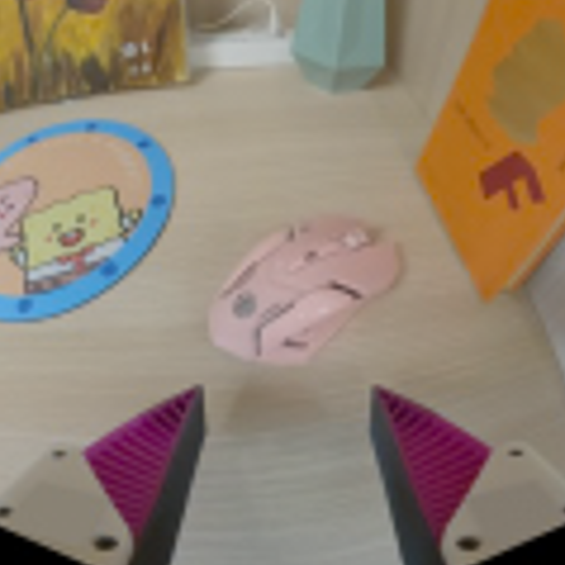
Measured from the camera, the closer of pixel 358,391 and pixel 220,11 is pixel 358,391.
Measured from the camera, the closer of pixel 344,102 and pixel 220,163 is pixel 220,163.
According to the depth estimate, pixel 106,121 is 0.35 meters from the camera.
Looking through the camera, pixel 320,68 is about 0.36 meters away.
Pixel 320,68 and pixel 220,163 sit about 0.14 meters from each other.
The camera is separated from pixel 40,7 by 0.29 meters.
